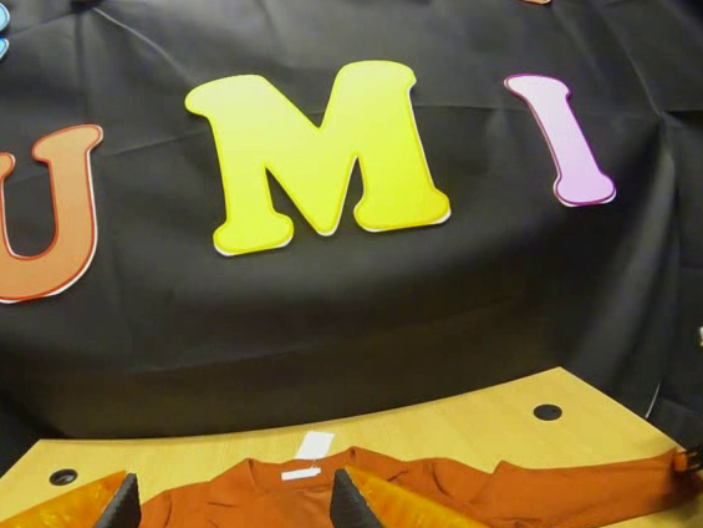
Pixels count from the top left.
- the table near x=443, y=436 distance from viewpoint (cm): 57.2
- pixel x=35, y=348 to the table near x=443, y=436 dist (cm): 69.7
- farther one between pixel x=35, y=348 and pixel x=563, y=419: pixel x=563, y=419
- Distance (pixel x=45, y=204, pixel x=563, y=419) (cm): 93.2
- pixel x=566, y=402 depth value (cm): 60.6
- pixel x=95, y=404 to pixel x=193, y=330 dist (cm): 26.5
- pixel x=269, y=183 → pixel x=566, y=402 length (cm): 64.8
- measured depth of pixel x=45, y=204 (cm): 48.2
